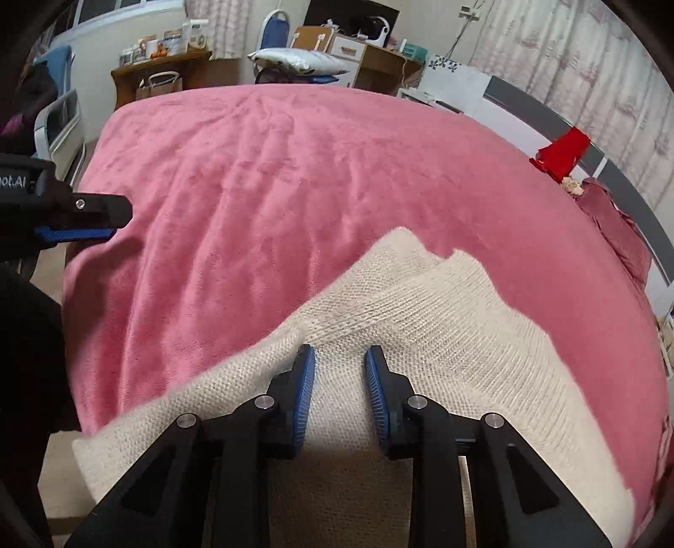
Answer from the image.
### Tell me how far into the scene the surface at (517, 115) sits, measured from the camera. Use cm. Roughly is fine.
107 cm

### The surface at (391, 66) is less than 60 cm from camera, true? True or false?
false

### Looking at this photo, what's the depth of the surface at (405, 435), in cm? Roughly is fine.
7 cm

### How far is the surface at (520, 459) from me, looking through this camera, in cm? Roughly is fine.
5 cm

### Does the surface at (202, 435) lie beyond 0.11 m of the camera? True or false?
false

